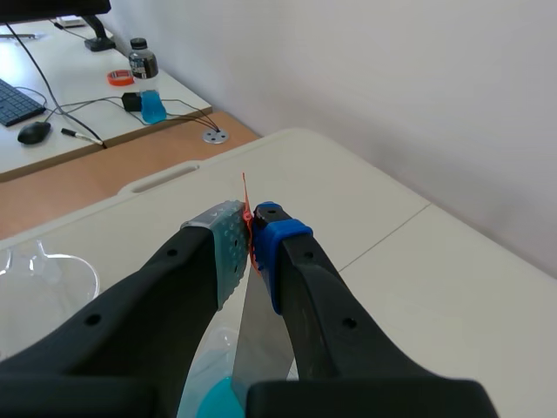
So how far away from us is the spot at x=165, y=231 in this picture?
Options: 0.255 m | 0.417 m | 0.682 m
0.417 m
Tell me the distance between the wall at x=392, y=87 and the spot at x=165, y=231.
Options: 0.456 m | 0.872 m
0.456 m
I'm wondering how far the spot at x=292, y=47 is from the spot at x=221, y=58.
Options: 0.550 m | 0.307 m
0.307 m
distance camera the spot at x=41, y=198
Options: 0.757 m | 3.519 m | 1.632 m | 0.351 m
0.757 m
